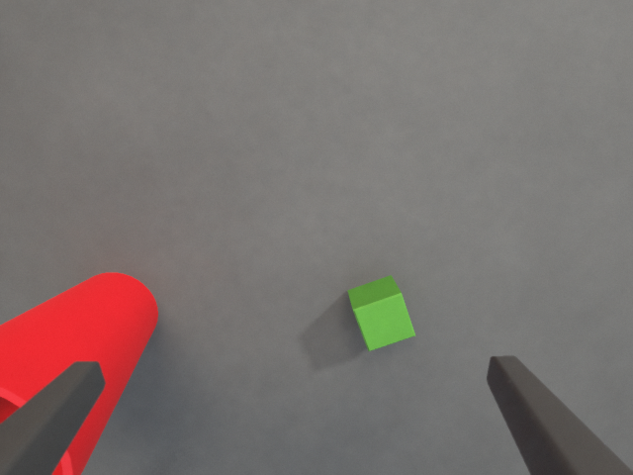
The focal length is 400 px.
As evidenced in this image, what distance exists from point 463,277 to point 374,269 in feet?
0.168

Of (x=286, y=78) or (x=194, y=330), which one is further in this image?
(x=194, y=330)

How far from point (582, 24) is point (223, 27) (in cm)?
17.1

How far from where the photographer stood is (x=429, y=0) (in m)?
0.187

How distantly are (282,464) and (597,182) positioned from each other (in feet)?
0.821

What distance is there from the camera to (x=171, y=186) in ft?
0.678

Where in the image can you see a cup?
(69, 334)

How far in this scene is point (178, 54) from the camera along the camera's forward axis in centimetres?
19.0

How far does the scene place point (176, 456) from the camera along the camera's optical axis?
0.832 ft

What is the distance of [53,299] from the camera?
0.177m

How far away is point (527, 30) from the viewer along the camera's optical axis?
192mm

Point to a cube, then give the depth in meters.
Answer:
(381, 313), 0.202 meters

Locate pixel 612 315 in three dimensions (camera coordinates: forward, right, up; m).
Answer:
(0.236, 0.175, -0.046)

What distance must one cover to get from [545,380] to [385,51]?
215 mm

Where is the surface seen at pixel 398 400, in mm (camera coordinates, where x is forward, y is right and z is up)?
(247, 51, -101)

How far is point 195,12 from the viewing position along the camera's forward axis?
185 mm

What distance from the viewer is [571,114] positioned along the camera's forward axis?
20.3 cm

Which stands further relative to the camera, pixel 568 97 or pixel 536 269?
pixel 536 269
